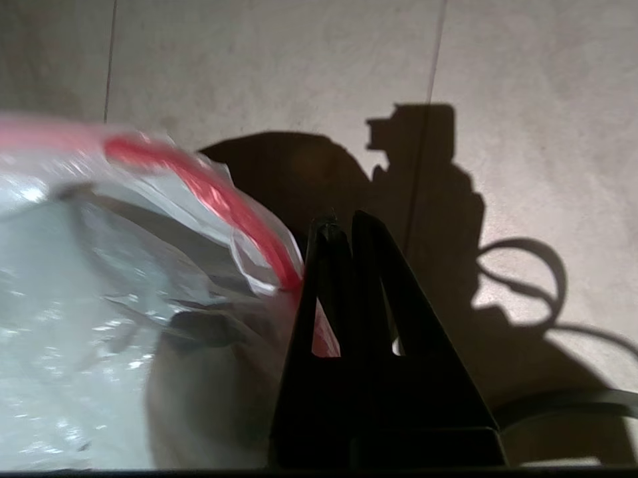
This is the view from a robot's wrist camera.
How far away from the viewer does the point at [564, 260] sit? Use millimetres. Looks like 335 mm.
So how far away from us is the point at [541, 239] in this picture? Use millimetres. Roughly 338 mm from the viewpoint.
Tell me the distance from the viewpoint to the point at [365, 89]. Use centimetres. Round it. 36 cm.
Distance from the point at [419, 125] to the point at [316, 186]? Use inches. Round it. Close to 4 in.
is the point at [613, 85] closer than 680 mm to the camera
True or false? true
